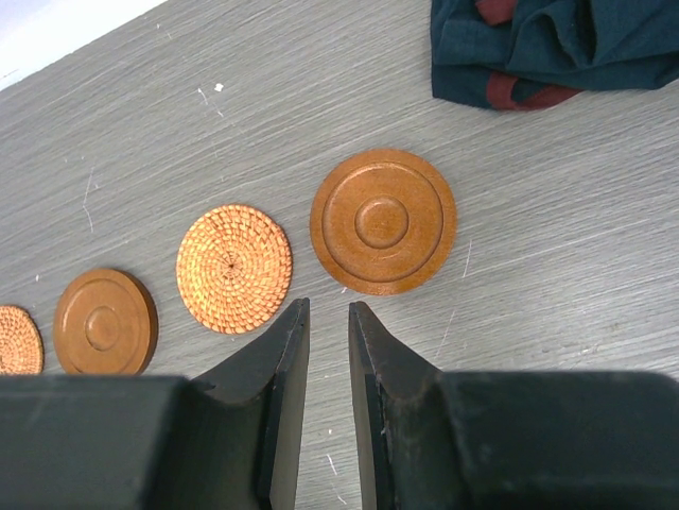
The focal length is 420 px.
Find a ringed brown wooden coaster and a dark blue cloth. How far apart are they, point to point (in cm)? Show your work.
Ringed brown wooden coaster: pixel (383, 227), depth ≈ 31.0 cm
Dark blue cloth: pixel (590, 45), depth ≈ 23.3 cm
Gap in the image plane ≈ 14.5 cm
Depth gap = 31.0 - 23.3 = 7.7 cm
Total distance = sqrt(gap in the image plane^2 + depth gap^2) = sqrt(14.5^2 + 7.7^2) = 16.4 cm
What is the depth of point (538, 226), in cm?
28.8
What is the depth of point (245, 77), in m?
0.360
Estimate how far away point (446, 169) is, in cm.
30.8
